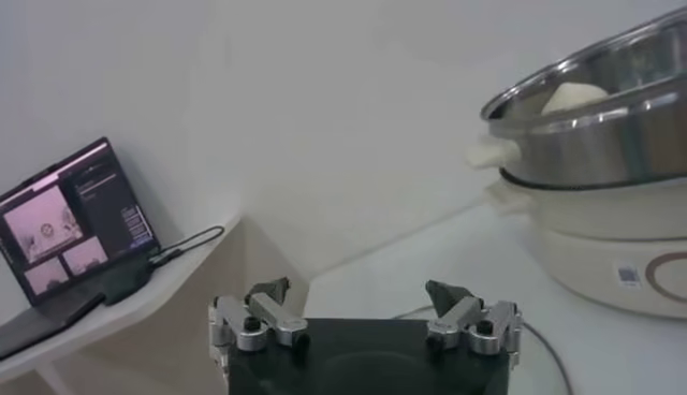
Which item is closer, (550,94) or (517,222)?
(550,94)

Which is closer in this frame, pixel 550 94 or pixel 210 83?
pixel 550 94

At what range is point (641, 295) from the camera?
1.063 ft

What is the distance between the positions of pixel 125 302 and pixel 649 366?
592 mm

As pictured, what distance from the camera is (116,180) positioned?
0.722 m

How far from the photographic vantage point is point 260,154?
72.2 cm

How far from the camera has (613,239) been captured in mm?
321

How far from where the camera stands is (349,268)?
74.0 cm

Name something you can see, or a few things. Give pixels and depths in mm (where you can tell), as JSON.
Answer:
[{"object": "steamer", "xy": [601, 161], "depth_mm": 287}, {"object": "baozi", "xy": [571, 99]}]

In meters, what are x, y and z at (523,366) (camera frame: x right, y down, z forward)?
(0.180, 0.168, 0.353)

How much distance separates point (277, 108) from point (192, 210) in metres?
0.294

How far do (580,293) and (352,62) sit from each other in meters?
0.514

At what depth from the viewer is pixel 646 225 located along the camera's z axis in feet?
0.958

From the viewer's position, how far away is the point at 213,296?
2.689 ft

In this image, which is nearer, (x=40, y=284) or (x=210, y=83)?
(x=210, y=83)

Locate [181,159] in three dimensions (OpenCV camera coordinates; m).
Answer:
(-0.343, -0.084, 0.739)

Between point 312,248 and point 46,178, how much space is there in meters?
0.580

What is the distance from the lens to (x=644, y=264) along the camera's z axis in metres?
0.309
